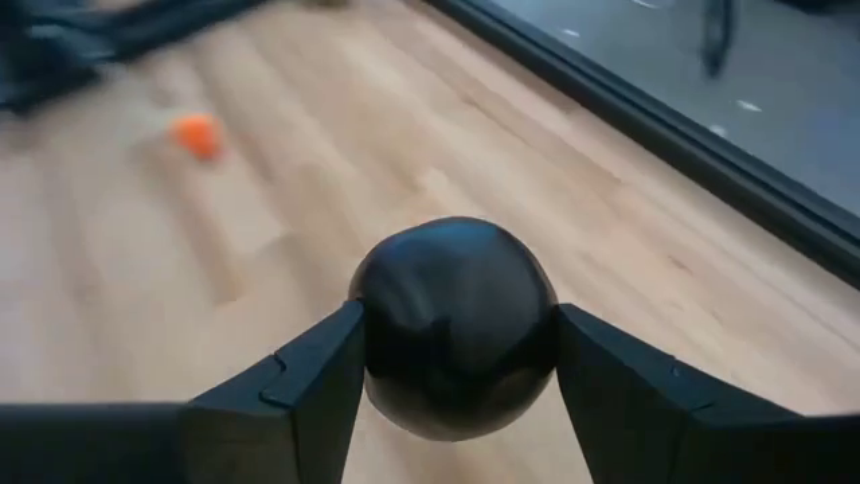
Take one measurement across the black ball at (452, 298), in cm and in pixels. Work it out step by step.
Physical span: about 5.4 cm
Edge pixels: (439, 219), (477, 435)
Span in pixels = sqrt((477 - 439)^2 + (435 - 219)^2) = 219 px
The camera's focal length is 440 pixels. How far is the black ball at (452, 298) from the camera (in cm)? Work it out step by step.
Depth = focal length * physical span / span in pixels = 440 * 5.4 / 219 = 10.8 cm
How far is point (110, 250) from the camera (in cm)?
32.3
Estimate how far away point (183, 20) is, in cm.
46.5
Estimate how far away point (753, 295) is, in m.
0.264
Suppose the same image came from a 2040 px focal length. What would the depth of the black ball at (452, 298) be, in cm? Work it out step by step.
Depth = focal length * physical span / span in pixels = 2040 * 5.4 / 219 = 50.3 cm
